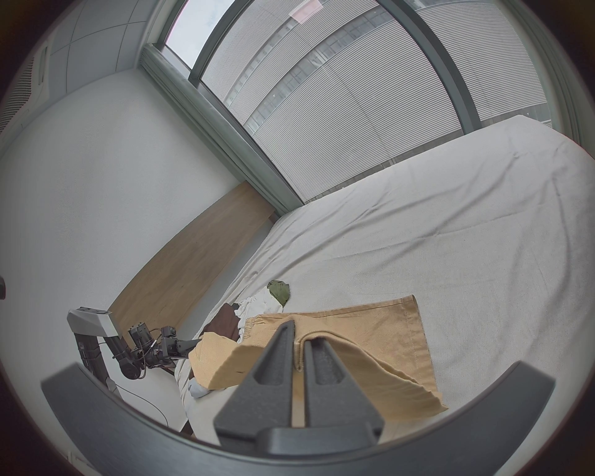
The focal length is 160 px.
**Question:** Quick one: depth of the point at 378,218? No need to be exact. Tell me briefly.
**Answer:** The estimated depth of the point at 378,218 from the camera is 54 cm.

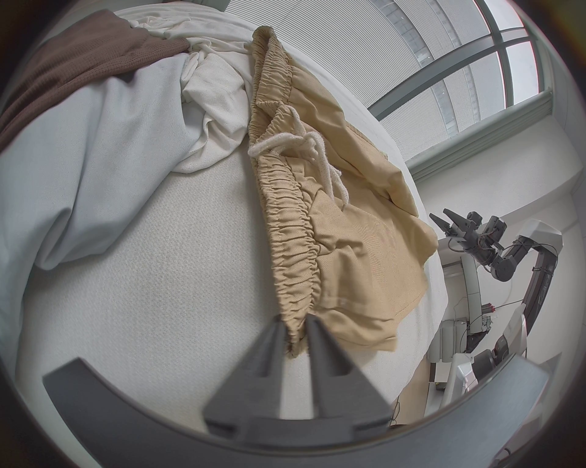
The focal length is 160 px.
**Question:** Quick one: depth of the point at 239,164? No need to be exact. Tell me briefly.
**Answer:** The estimated depth of the point at 239,164 from the camera is 12 cm.

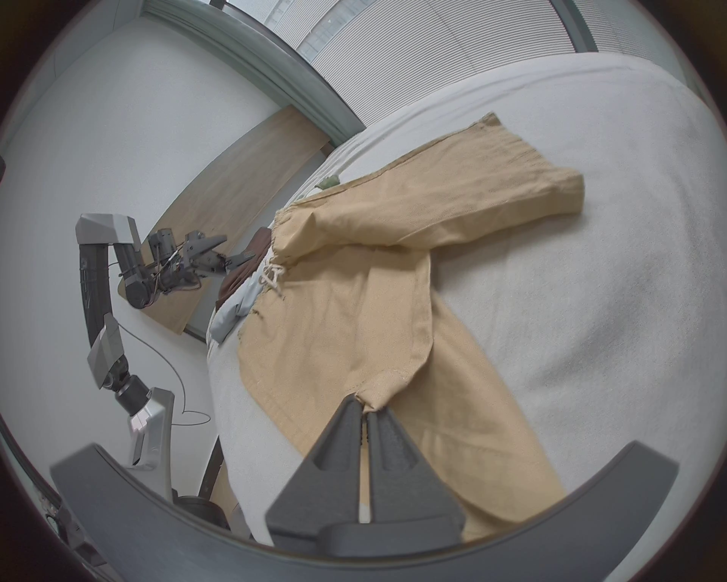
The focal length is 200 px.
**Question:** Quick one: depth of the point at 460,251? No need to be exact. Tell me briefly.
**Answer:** The estimated depth of the point at 460,251 from the camera is 14 cm.

